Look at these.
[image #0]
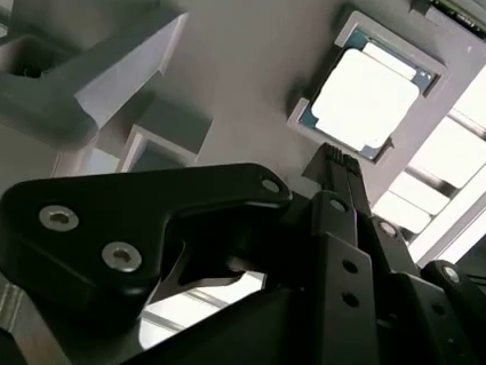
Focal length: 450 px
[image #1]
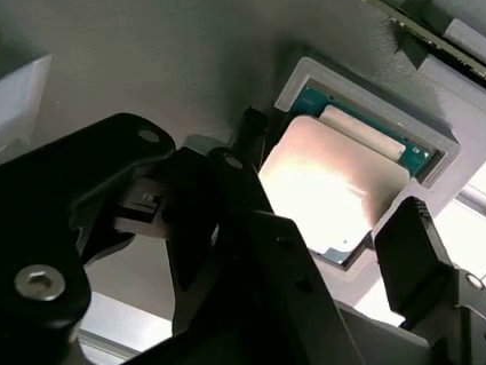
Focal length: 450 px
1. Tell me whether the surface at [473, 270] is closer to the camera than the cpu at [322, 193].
No
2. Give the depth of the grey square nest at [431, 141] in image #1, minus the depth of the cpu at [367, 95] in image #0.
-3.3 in
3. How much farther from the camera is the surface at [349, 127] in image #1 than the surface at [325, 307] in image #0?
2.3 in
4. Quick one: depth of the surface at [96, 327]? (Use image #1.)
8.7 in
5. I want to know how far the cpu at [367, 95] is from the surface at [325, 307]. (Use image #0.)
6.4 in
